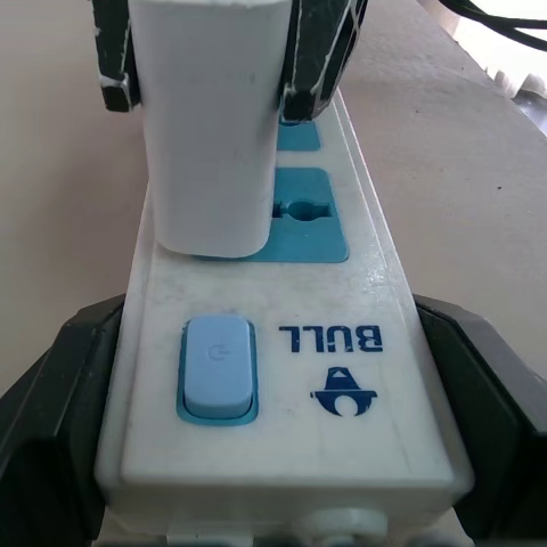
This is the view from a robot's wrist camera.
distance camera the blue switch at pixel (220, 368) 3 in
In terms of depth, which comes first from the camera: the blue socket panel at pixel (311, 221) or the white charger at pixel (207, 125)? The white charger
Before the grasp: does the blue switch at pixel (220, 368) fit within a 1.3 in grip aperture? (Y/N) Y
